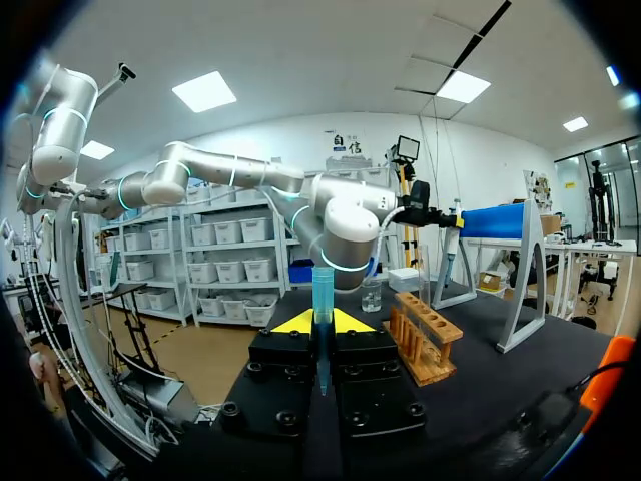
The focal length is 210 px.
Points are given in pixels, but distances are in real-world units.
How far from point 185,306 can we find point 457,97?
175.18 inches

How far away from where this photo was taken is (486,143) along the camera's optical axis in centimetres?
262.7

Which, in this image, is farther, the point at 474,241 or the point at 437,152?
the point at 437,152

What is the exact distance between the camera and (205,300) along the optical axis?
207.2 centimetres

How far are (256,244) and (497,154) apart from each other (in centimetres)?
408.8

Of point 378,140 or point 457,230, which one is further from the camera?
point 378,140

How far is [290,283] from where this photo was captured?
2020 millimetres

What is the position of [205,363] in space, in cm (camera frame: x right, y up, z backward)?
(-99.4, -107.6, -131.6)

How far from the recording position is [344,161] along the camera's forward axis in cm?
258.2

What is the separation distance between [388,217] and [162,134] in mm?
3460

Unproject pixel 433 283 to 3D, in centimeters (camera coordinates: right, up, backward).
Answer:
(43.8, -19.7, -76.0)

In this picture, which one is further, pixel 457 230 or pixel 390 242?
pixel 390 242

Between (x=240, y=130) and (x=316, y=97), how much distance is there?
1.18 m

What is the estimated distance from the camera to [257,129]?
101.89 inches

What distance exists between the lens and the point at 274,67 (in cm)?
158.4

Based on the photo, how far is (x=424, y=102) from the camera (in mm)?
2240

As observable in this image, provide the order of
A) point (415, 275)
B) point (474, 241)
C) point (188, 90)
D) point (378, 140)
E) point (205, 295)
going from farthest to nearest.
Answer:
point (378, 140) → point (205, 295) → point (474, 241) → point (188, 90) → point (415, 275)

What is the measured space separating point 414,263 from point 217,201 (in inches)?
87.26

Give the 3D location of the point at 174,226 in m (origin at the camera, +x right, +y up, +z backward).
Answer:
(-1.889, 0.093, -2.178)

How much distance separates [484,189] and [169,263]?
194.83 inches

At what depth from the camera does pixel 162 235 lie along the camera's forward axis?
2019mm

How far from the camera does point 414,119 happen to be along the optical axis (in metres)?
2.61

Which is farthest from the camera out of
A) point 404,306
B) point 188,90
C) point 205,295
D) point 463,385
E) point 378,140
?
point 378,140
